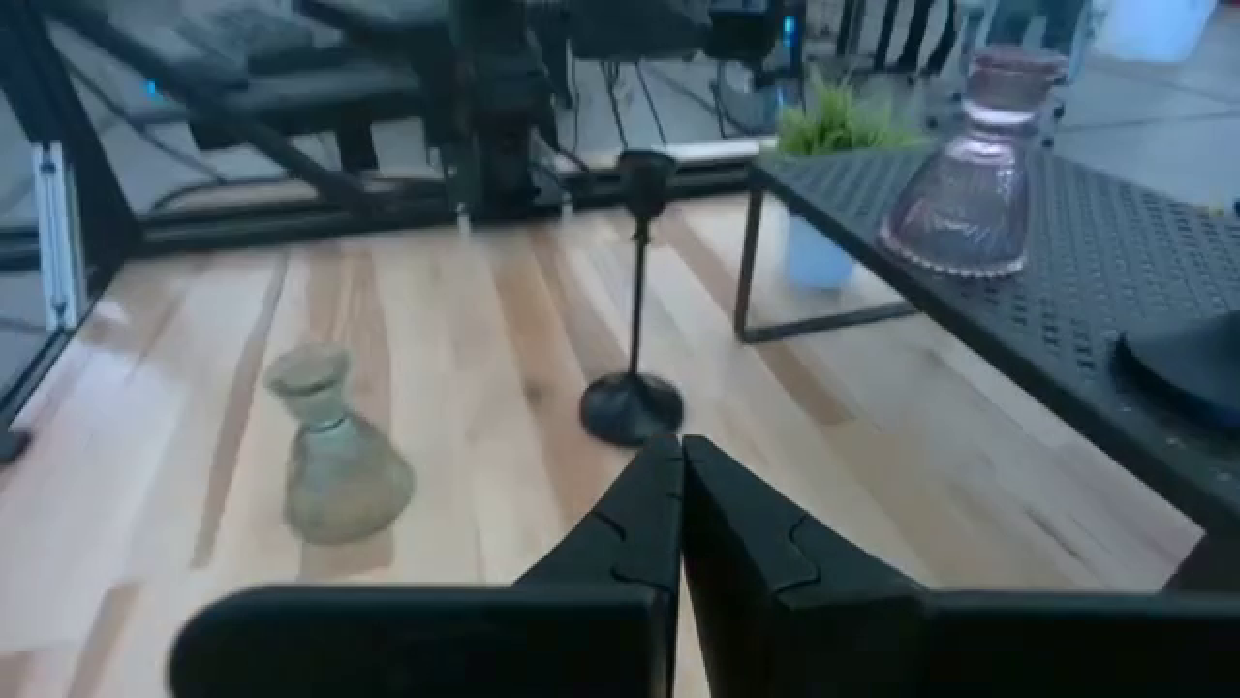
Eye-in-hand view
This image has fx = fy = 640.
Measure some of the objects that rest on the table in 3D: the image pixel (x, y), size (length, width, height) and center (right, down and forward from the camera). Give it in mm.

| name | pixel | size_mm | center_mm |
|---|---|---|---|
| green glass vase | [347, 483] | [54, 45, 91] | [-142, 51, 316] |

